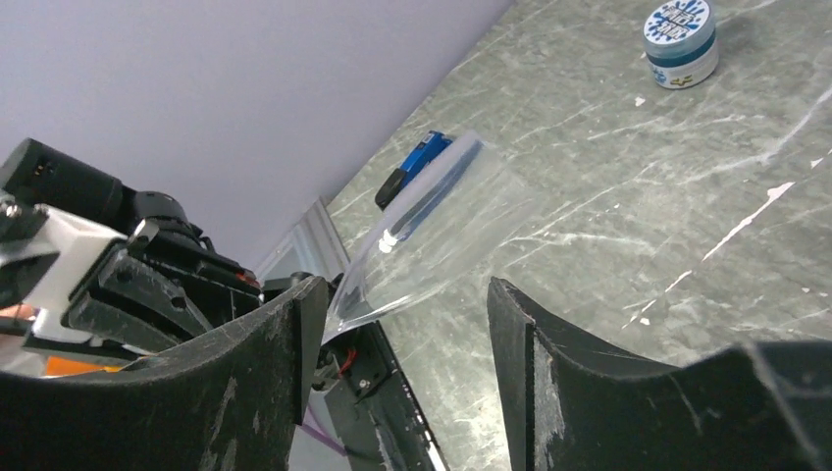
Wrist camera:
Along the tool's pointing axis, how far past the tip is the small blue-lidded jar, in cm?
about 34.9 cm
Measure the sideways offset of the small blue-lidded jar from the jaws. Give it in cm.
right by 26.2 cm
